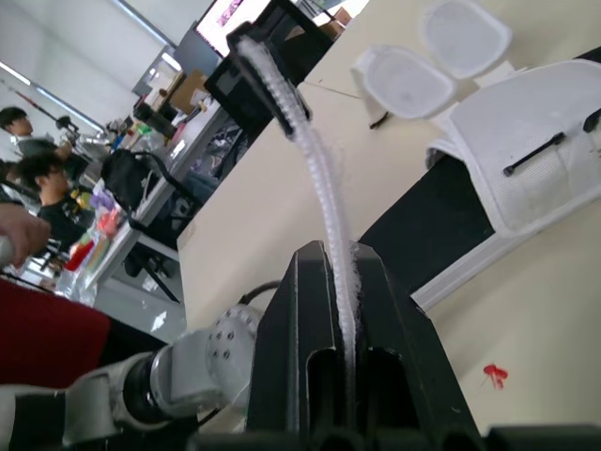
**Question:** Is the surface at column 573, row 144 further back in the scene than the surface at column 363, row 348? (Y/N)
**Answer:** Y.

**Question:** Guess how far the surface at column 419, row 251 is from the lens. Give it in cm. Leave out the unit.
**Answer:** 25.6

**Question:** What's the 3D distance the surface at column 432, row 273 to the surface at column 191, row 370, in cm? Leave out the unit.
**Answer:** 18.0

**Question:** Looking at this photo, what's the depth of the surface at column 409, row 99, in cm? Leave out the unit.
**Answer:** 27.8

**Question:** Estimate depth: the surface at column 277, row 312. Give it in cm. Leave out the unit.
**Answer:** 6.9

